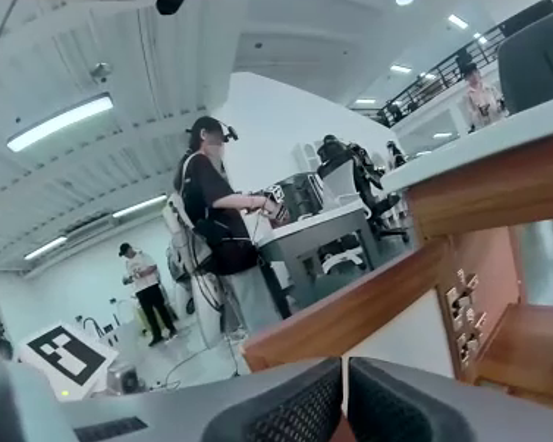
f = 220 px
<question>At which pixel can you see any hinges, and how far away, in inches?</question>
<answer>(x=464, y=306), 8 inches</answer>
